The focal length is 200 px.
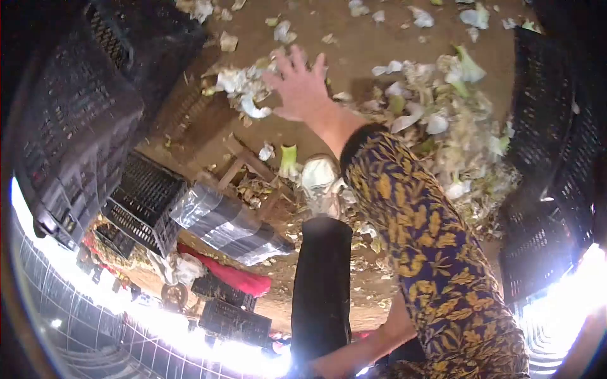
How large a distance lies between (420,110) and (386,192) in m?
0.306

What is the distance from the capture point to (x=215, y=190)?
1.167 ft

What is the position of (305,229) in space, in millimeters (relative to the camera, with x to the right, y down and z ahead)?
(-12, 70, 480)

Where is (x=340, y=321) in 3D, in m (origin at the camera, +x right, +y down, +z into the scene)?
(0.053, 0.215, 0.301)

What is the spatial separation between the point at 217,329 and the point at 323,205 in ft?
3.594

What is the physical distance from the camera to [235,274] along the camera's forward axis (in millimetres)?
1167

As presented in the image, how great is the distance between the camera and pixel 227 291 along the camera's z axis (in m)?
1.114

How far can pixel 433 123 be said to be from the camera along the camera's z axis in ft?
1.068

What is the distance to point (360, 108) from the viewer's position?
38.4 centimetres

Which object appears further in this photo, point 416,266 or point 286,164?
point 286,164

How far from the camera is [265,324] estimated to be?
3.635 ft

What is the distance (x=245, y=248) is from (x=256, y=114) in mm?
341

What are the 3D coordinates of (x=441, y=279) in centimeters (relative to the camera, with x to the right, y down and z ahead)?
(9.6, 5.7, 11.1)

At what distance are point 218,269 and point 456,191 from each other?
1.335m

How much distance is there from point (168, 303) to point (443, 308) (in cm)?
272.6

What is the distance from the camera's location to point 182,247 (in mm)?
1005

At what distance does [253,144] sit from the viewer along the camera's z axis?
489 millimetres

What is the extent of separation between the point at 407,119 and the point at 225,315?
130.5 cm

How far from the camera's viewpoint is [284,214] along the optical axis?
688mm
